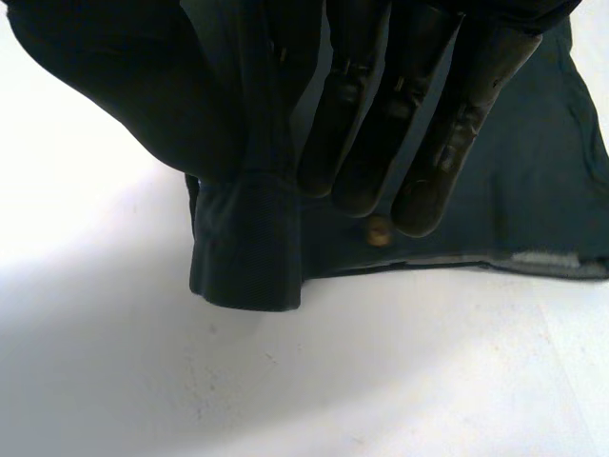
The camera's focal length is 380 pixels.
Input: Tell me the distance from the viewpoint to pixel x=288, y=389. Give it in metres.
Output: 0.190
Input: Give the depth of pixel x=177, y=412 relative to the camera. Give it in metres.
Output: 0.177
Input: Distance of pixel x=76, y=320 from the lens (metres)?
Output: 0.175
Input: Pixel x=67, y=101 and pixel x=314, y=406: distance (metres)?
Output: 0.206
